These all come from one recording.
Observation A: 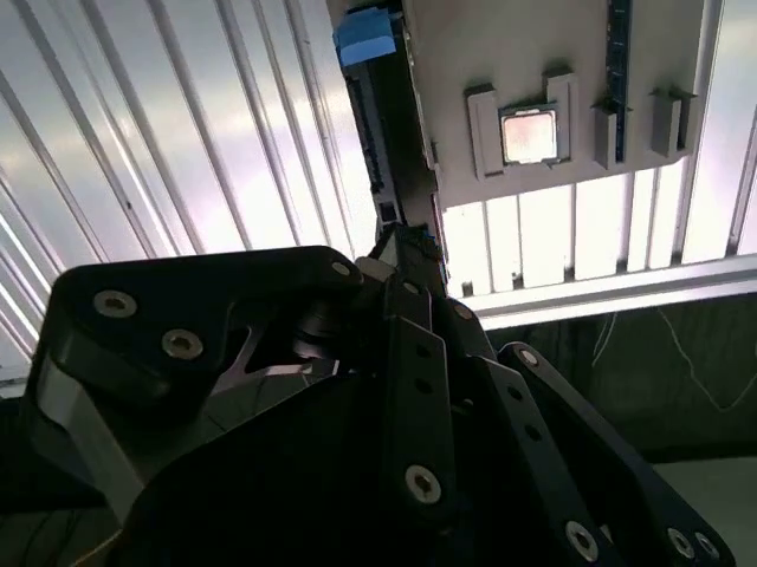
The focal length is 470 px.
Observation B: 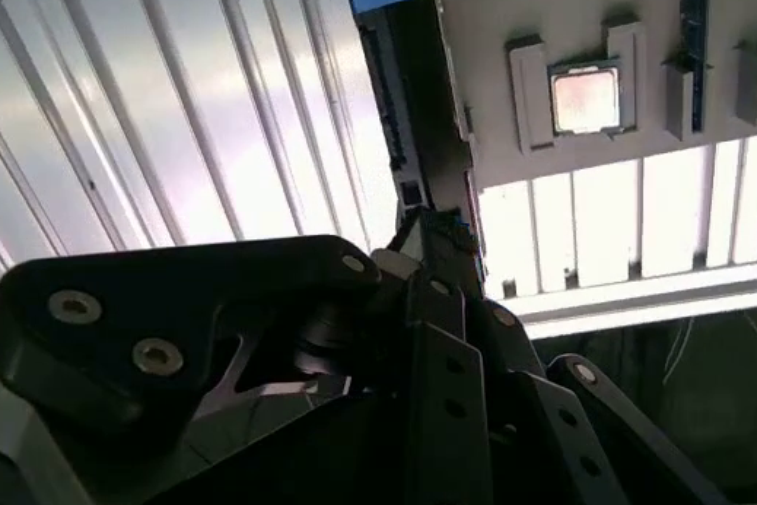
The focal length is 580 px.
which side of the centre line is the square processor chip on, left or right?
right
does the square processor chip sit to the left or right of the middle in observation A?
right
